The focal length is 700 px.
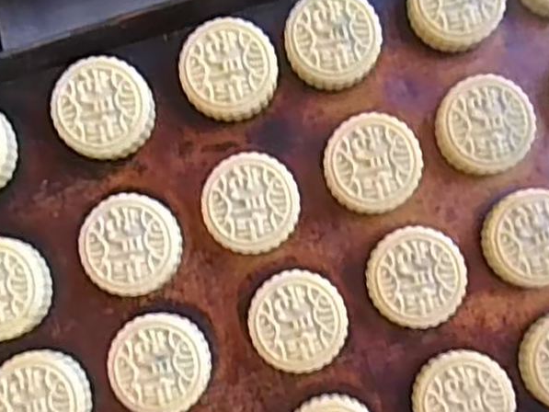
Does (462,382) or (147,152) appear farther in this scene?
(147,152)

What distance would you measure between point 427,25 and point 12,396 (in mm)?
403

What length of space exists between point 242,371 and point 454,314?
165 mm

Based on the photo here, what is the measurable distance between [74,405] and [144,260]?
113 millimetres

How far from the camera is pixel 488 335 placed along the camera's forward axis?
51.1 centimetres

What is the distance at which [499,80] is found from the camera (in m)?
0.509

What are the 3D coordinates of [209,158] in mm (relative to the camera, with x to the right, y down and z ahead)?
(-49, -36, 540)

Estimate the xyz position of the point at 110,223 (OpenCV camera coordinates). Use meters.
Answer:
(-0.117, 0.013, 0.511)

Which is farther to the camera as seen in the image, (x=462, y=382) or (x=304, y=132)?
(x=304, y=132)

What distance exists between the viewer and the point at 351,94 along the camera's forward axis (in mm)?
540

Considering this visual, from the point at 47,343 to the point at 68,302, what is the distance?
0.110ft

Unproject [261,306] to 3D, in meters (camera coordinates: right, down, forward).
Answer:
(-0.009, 0.073, 0.499)

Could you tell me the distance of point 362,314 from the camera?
0.522 meters

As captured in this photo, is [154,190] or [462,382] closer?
[462,382]

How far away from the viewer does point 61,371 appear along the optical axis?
1.644ft

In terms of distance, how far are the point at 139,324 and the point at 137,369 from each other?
0.032 meters

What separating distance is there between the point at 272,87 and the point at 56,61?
162mm

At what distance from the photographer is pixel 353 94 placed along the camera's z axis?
54.0cm

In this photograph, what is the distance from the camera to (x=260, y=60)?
1.709ft

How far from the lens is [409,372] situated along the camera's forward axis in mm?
511

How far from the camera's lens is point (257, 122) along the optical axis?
0.542 metres
